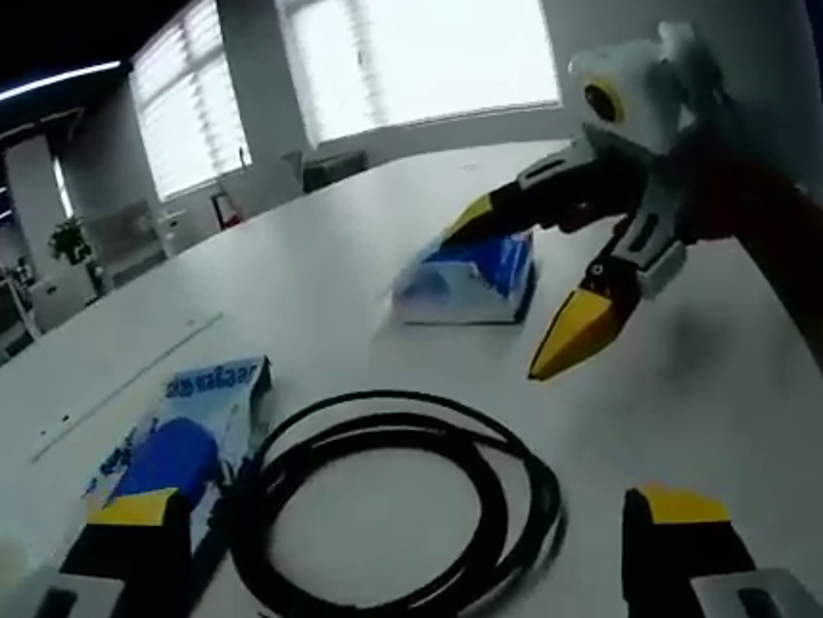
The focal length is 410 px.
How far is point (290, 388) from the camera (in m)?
0.280
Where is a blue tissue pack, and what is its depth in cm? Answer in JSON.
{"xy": [472, 281], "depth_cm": 29.5}
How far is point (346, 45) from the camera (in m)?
2.300
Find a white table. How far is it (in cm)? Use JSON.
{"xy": [751, 415], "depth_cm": 15.7}
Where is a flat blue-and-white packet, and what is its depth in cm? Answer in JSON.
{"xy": [185, 434], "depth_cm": 22.0}
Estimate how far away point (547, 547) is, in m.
0.137
